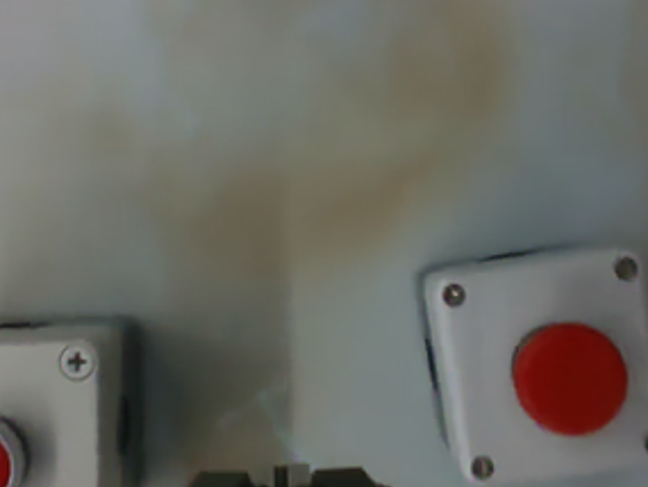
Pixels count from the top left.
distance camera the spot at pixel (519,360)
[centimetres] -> 32.7
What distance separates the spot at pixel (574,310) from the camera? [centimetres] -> 34.6
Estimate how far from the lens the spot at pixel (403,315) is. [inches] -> 16.3
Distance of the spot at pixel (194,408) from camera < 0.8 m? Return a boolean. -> True
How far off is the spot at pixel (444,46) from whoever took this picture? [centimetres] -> 41.1
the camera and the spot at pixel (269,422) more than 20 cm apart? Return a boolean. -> True
